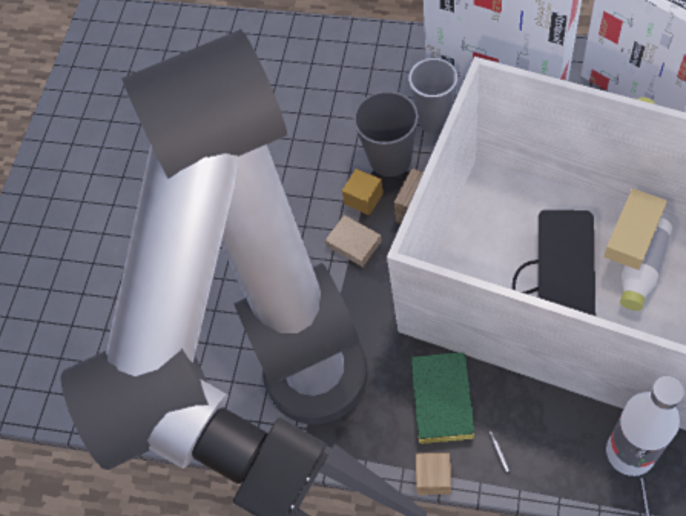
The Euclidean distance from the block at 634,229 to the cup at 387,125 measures 15.1 inches.
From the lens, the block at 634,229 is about 46.5 inches away.
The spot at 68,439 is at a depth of 48.2 inches.
